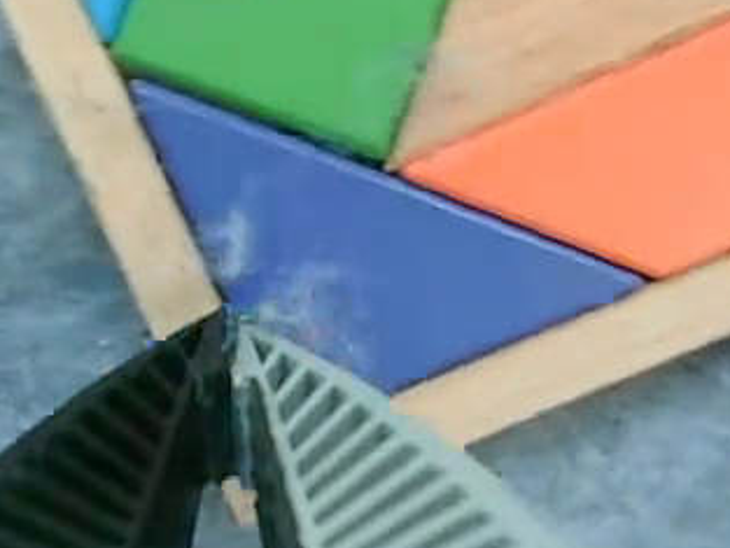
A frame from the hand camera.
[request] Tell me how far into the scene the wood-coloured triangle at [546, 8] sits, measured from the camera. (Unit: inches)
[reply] Somewhere near 5.0 in.
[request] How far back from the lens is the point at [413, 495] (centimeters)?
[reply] Looks like 9.7 cm.
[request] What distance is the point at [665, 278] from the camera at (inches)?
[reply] Somewhere near 5.3 in.
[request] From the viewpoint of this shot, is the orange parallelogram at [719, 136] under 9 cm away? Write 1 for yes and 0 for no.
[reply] 0
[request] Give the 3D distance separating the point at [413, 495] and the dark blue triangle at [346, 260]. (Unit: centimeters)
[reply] Roughly 4.2 cm in a straight line.
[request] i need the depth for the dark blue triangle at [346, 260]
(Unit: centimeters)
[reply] Estimated at 13.2 cm.
